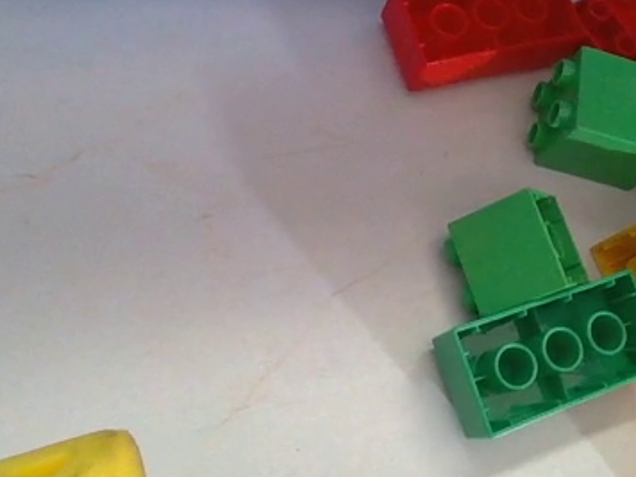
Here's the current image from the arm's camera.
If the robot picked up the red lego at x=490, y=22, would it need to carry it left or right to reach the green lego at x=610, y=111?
right
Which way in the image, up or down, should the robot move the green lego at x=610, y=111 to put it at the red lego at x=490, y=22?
up
